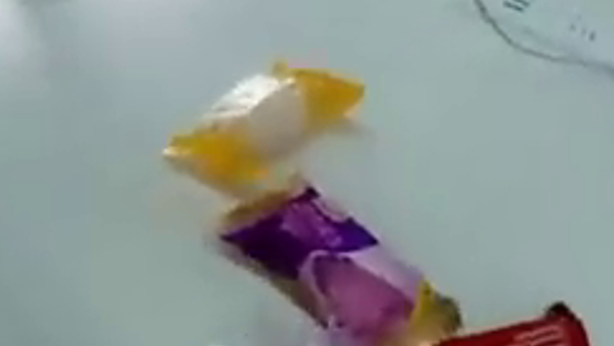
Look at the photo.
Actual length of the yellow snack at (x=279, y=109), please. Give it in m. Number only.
0.070

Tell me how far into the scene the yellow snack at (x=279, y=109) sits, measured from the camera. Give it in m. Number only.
0.206

